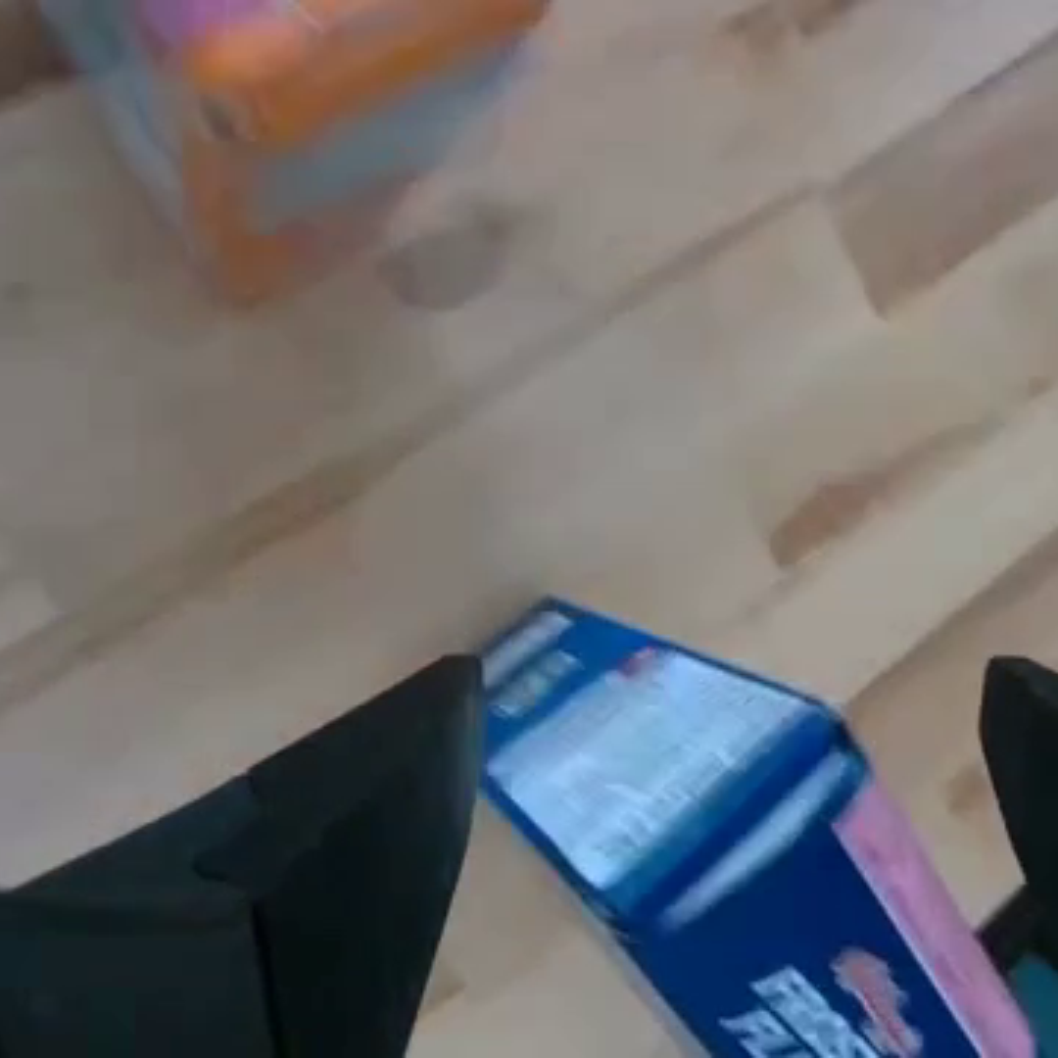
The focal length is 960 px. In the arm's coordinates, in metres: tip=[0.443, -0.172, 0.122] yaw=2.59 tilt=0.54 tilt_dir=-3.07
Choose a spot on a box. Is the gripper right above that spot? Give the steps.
Box: pixel (683, 780)
Going straight down, the gripper lands at: (457, 595)
Gap right in the picture ≈ 0.002 m
Gap up in the picture ≈ -0.014 m
Picture right, in the arm's axes = (cos(yaw), sin(yaw)) = (cos(2.59), sin(2.59)) = (-0.852, 0.524)
Picture up, in the arm's axes = (-sin(yaw), cos(yaw)) = (-0.524, -0.852)
Move = gap right · picture right + gap up · picture up = 0.002 · (-0.852, 0.524) + (-0.014) · (-0.524, -0.852) = (0.006, 0.013) m
Target = tip + move = (0.443, -0.172) + (0.006, 0.013) = (0.449, -0.159) m
Distance to move = √(0.006² + 0.013²) = 0.014 m
Lined up (within 0.02 m)? 0.014 < 0.02, so yes
